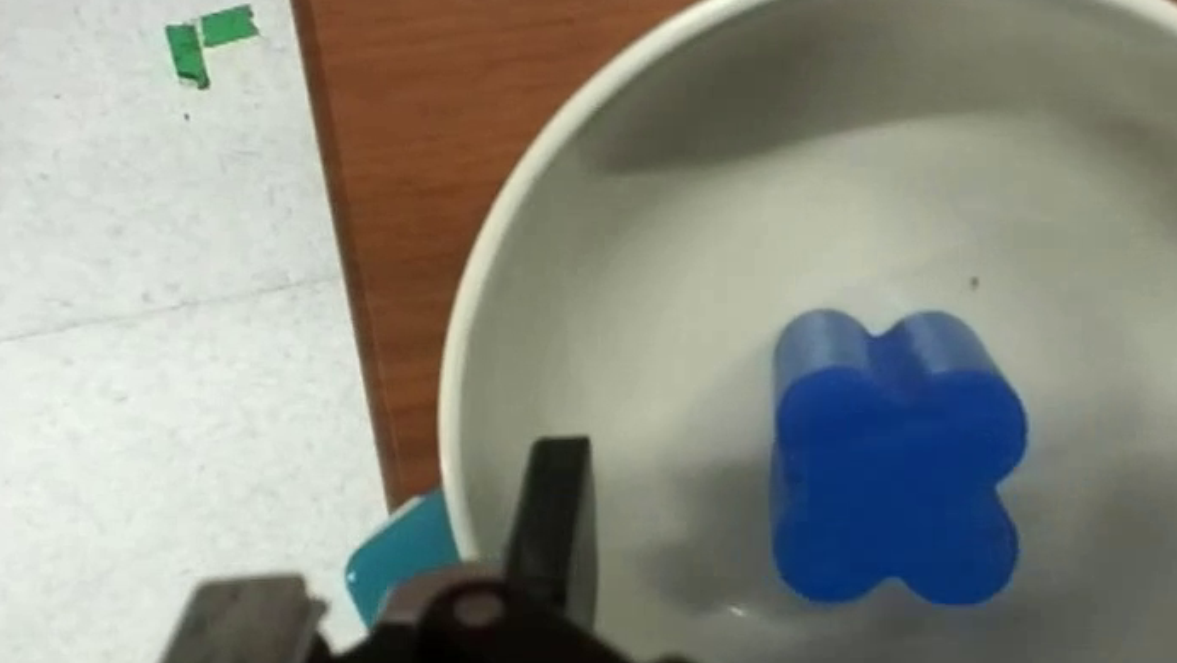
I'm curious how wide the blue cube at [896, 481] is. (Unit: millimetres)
36
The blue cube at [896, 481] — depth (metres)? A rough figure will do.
0.18
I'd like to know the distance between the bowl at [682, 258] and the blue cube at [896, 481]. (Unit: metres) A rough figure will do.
0.06
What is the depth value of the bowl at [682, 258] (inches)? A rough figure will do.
8
